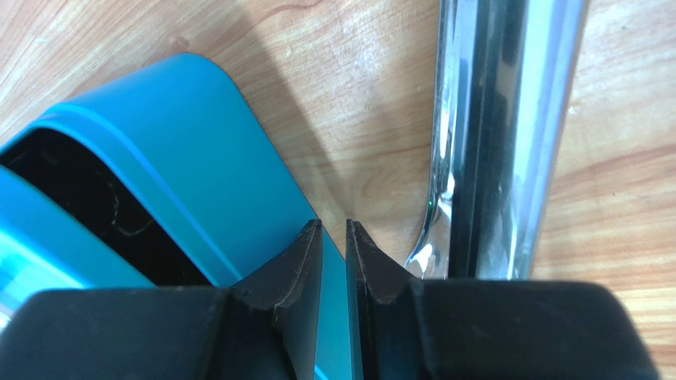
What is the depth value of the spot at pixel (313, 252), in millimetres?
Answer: around 112 mm
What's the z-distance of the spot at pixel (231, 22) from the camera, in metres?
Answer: around 0.120 m
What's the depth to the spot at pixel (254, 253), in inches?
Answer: around 4.7 in
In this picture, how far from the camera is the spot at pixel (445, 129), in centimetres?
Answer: around 11.4 cm
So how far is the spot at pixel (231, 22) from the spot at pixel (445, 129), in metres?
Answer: around 0.084 m
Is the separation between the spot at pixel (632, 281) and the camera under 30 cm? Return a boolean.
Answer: true
